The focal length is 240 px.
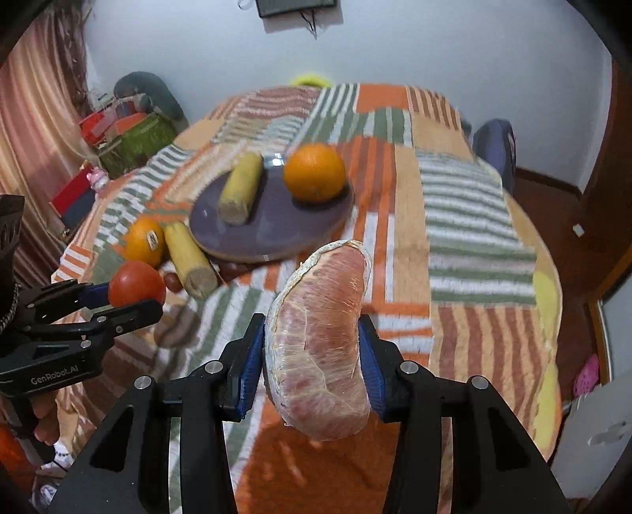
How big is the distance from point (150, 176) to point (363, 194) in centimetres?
39.6

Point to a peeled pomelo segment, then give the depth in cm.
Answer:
[320, 340], 9.9 cm

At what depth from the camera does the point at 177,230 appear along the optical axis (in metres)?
0.24

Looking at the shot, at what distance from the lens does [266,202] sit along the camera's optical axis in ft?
0.95

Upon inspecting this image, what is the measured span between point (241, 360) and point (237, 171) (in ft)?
0.83

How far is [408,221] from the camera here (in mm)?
242

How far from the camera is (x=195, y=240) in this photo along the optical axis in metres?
0.24

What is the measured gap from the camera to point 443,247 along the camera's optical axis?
0.21 m

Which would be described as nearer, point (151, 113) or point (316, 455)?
point (316, 455)

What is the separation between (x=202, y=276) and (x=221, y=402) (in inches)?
6.35

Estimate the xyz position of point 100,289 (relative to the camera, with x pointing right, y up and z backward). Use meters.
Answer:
(-0.170, -0.022, -0.144)

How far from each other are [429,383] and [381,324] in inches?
4.67

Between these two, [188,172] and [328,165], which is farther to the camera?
[188,172]

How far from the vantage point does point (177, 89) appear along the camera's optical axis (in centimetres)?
114.9

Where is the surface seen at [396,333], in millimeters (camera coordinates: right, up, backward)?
(68, -56, -175)

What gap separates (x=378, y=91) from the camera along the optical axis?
0.46 m

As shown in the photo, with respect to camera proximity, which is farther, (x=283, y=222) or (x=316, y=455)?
(x=283, y=222)

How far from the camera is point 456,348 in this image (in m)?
0.15
